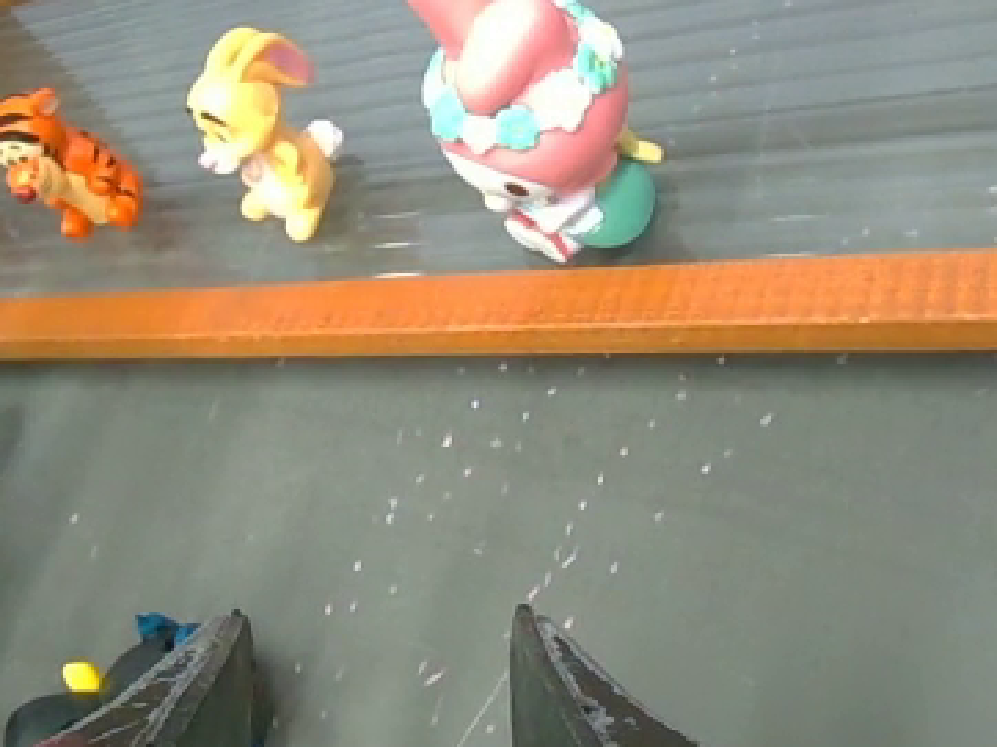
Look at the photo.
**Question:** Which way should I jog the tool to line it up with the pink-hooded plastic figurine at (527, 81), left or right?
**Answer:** right

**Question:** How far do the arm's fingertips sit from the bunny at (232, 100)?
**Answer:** 6.8 inches

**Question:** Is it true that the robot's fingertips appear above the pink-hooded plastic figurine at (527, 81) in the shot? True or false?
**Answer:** false

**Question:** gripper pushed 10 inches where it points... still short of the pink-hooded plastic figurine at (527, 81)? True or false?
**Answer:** false

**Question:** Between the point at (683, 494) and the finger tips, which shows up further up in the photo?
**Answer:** the point at (683, 494)

